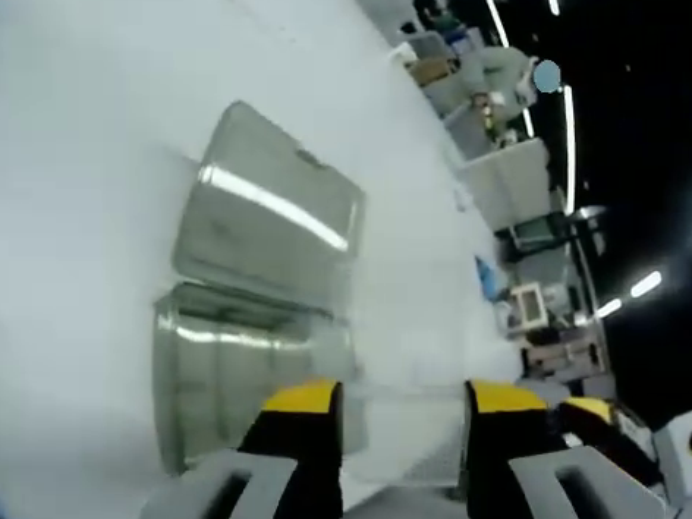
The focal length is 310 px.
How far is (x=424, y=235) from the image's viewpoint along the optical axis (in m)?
0.640

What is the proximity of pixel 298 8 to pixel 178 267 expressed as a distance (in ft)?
1.787

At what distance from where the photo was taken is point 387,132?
635 mm

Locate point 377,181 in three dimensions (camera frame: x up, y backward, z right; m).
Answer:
(0.134, -0.521, 0.052)

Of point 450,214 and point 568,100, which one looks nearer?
point 450,214

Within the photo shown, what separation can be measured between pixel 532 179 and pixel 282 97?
3.946ft

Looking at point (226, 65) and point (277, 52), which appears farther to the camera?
point (277, 52)

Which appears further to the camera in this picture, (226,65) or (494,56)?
(494,56)

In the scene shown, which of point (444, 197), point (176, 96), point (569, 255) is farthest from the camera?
point (569, 255)

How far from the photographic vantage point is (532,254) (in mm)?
1821

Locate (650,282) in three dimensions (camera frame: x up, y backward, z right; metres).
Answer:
(-0.374, -2.732, 4.095)

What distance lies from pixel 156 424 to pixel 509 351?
1.373m

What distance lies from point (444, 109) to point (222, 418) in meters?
1.575

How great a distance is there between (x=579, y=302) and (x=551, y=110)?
11.517 ft

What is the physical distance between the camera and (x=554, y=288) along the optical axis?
460.6 centimetres

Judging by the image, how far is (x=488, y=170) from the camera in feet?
3.586

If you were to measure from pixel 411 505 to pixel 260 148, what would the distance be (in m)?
0.390

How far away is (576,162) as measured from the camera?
4.033 metres

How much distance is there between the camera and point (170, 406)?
0.480 feet

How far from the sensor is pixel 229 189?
19.1cm

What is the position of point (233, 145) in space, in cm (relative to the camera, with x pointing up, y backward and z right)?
(7.3, -18.8, -7.6)

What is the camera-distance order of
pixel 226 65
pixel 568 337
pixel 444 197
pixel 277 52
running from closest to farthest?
pixel 226 65 < pixel 277 52 < pixel 444 197 < pixel 568 337

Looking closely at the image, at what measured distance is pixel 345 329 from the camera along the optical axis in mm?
267
